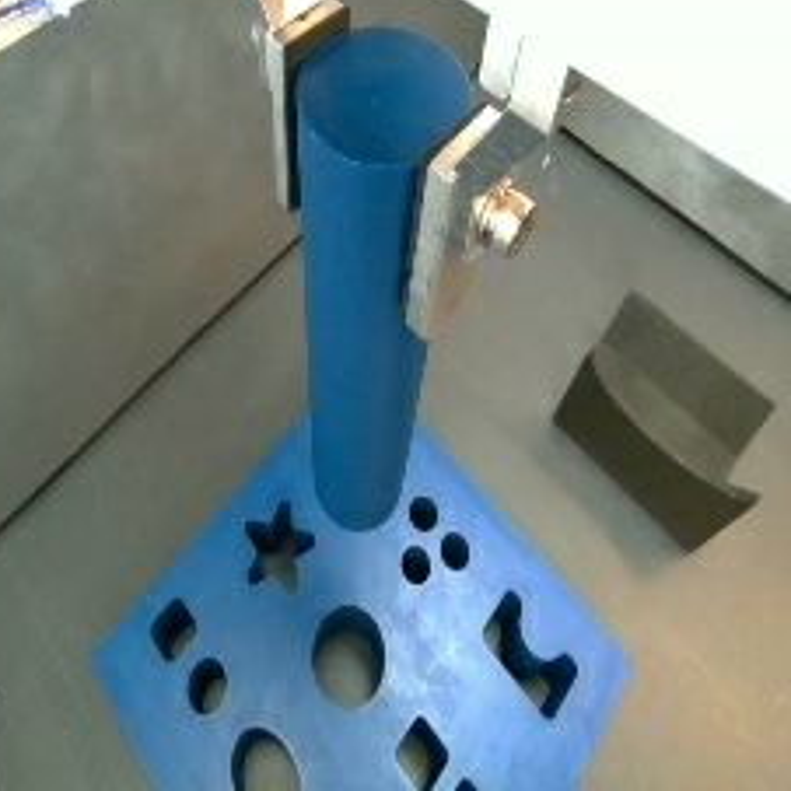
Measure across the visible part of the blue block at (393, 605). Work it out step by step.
True size ≈ 26.7 cm
Edges: (138, 605), (582, 605)
Size in pixels = 582 - 138 = 444 px
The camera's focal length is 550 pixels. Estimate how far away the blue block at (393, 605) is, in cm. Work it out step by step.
Distance = focal length × true size / size in pixels = 550 × 26.7 / 444 = 33.1 cm
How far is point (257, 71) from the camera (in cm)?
47.2
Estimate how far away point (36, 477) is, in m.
0.40
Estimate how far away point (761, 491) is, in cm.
41.1
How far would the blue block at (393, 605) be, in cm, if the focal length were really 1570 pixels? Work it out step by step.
Distance = focal length × true size / size in pixels = 1570 × 26.7 / 444 = 94.4 cm
